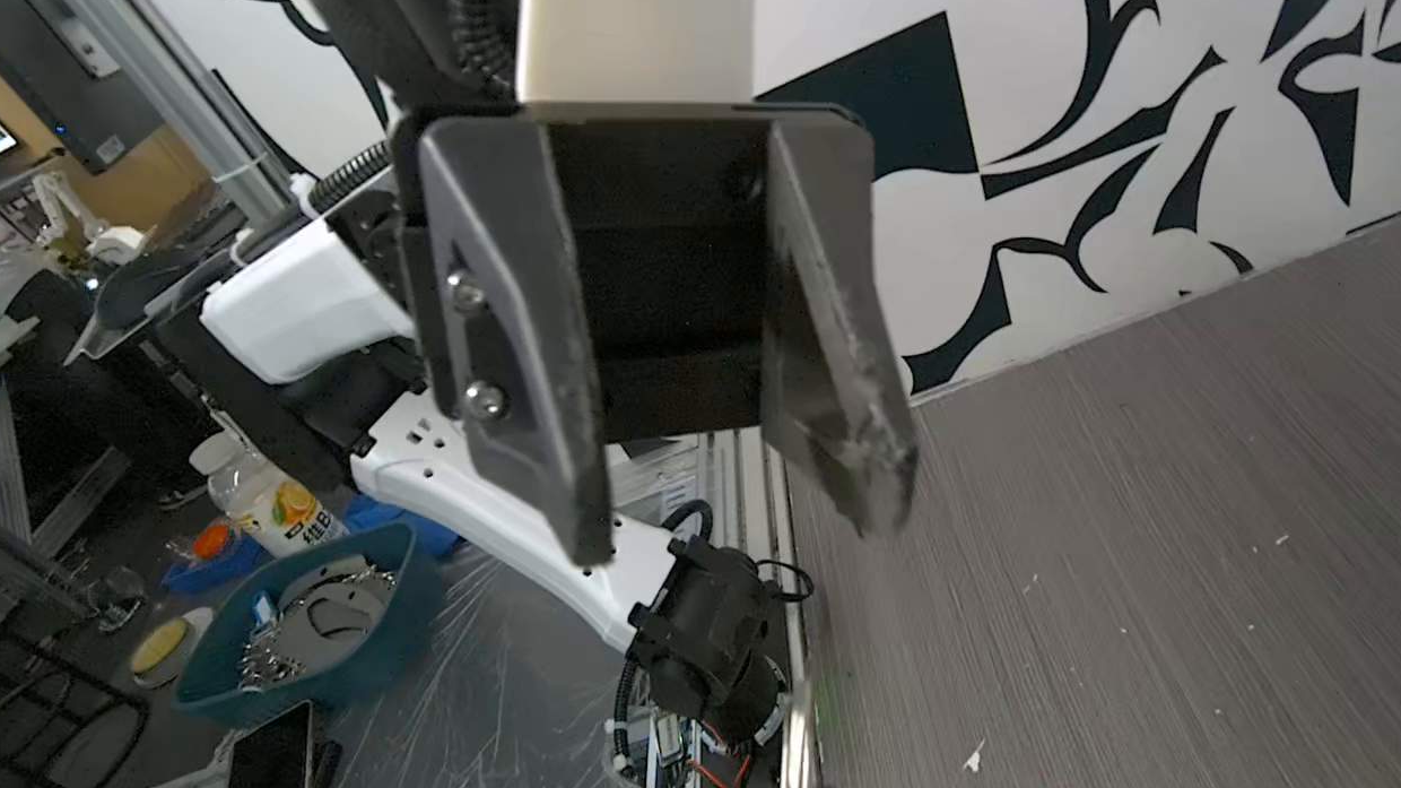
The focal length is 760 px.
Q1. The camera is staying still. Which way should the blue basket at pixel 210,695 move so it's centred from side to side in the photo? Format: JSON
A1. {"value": "right"}

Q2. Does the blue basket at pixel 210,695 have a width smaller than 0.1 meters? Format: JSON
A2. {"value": false}

